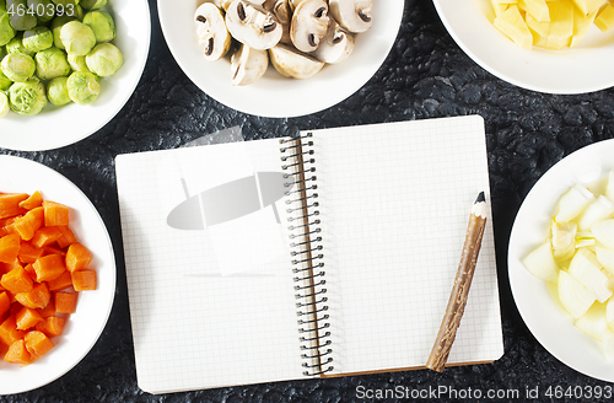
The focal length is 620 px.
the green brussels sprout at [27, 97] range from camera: 51.4 cm.
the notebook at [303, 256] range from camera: 55.7 cm.
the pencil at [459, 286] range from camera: 54.4 cm.
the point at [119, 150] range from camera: 56.4 cm.
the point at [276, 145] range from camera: 55.7 cm.
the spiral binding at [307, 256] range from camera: 55.7 cm.
